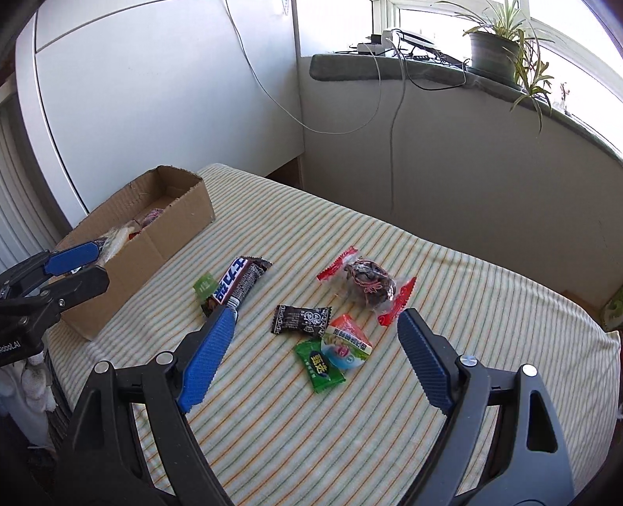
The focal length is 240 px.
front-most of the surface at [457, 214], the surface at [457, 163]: The surface at [457, 163].
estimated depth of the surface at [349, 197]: 72.7 cm.
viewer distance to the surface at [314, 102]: 58.1 cm.
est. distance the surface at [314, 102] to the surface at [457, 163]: 41.4 cm.
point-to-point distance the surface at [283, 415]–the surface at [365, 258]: 15.4 cm.
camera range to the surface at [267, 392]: 16.6 cm.
